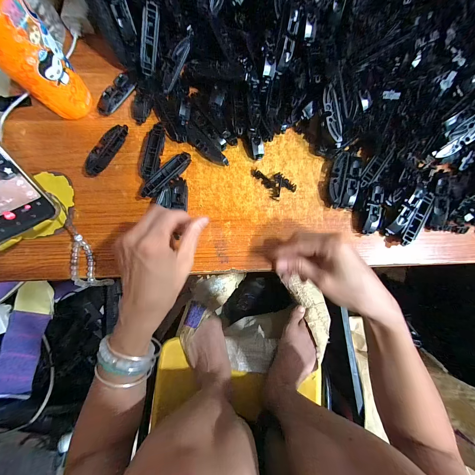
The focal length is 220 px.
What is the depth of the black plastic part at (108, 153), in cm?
30.9
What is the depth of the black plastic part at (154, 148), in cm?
30.7
